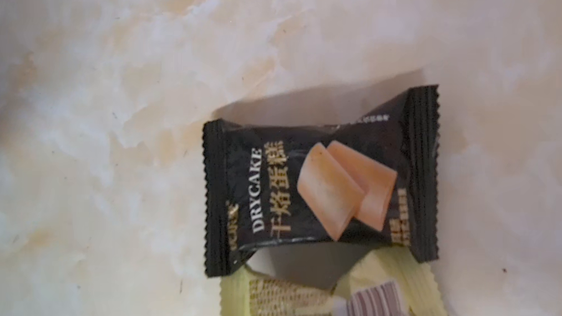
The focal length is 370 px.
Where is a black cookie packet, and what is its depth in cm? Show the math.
Location: (308, 184)
Endpoints: (206, 189), (436, 172)
Size in the image = sqrt((436 - 206)**2 + (189 - 172)**2) = 231 px
Actual size ~ 8.3 cm
Depth = focal length * actual size / size in the image = 370 * 8.3 / 231 = 13.3 cm
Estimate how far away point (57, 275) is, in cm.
17.3
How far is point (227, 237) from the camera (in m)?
0.137
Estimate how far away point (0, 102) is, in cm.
17.9
